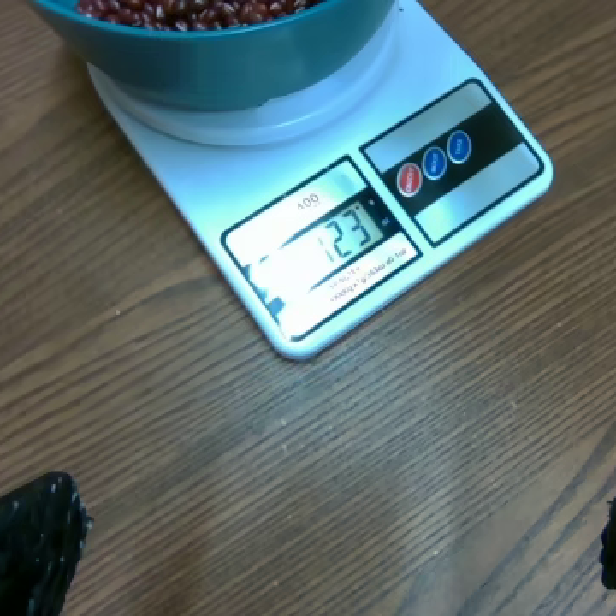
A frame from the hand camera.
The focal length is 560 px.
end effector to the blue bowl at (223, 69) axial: 5.1 inches
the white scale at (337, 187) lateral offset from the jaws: left 0.3 inches
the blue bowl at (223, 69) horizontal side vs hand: left
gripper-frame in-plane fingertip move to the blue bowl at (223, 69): left 1.7 inches, up 2.5 inches
